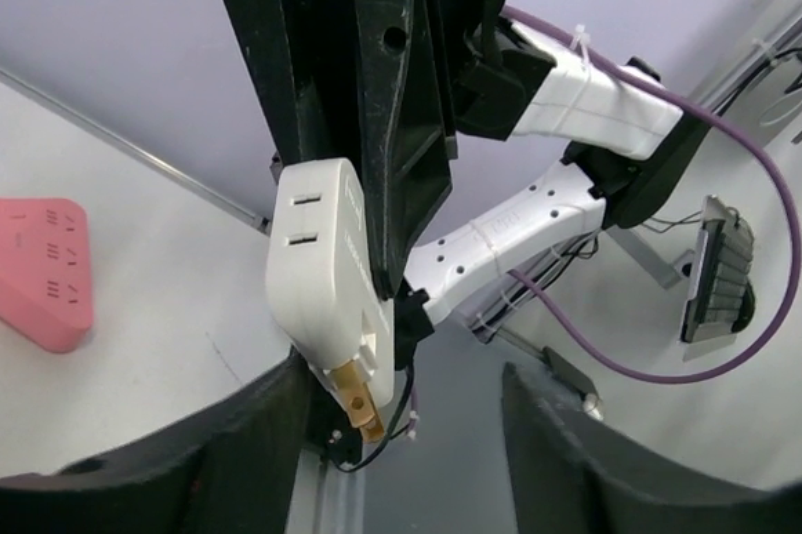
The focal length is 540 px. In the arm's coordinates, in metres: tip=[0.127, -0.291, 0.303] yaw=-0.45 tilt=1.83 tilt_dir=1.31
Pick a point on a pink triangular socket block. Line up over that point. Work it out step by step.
Pink triangular socket block: pixel (39, 290)
Spot straight below the gripper: (391, 385)
Offset right in the picture ≈ -0.166 m
Offset up in the picture ≈ 0.215 m
Picture right, in the arm's axes = (cos(yaw), sin(yaw)) = (cos(-0.45), sin(-0.45)) = (0.900, -0.435)
Picture up, in the arm's axes = (-sin(yaw), cos(yaw)) = (0.435, 0.900)
Move = offset right × picture right + offset up × picture up = -0.166 × (0.900, -0.435) + 0.215 × (0.435, 0.900) = (-0.056, 0.266) m
Goal = tip + move = (0.127, -0.291) + (-0.056, 0.266) = (0.071, -0.025) m
Distance to move = √((-0.056)² + 0.266²) = 0.272 m
Lined up already (within 0.02 m)? 0.272 ≥ 0.02, so no
